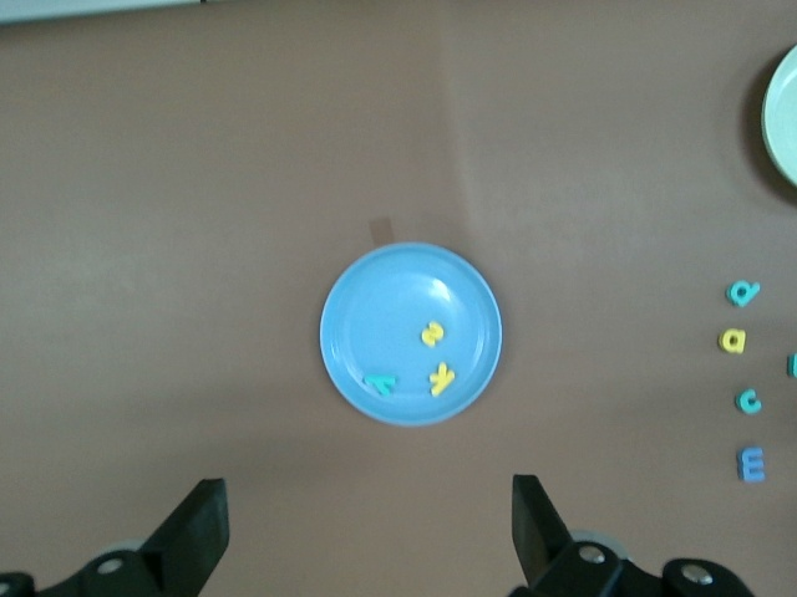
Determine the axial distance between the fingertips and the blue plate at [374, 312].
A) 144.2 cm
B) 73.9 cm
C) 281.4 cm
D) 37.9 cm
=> D)
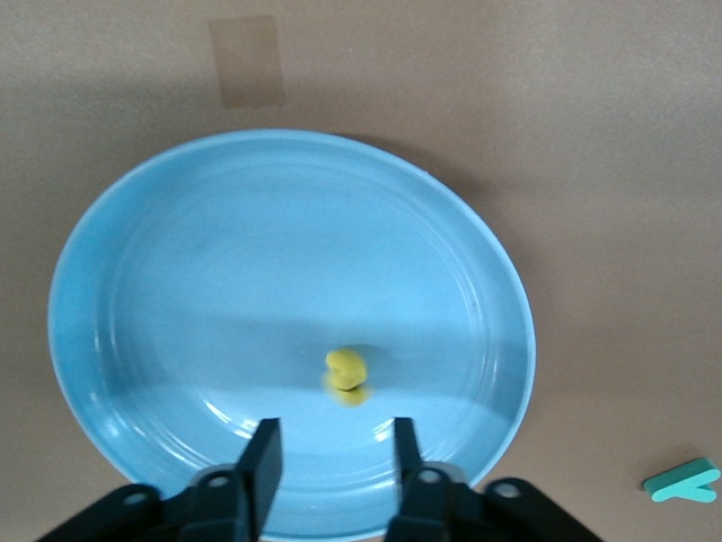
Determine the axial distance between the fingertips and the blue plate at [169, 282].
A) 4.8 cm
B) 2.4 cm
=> B)
